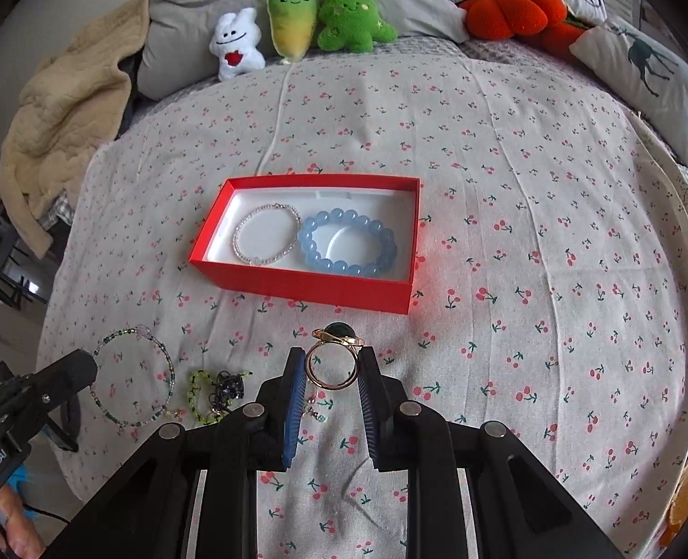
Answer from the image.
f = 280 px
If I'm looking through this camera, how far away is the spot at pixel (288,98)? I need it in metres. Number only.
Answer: 0.36
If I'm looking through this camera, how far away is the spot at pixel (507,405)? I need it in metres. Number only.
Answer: 0.16
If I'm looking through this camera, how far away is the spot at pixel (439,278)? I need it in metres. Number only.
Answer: 0.22
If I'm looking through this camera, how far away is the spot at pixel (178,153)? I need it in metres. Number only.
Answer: 0.38
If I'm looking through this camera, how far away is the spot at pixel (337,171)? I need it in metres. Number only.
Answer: 0.28
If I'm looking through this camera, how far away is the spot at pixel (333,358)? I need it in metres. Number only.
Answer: 0.21
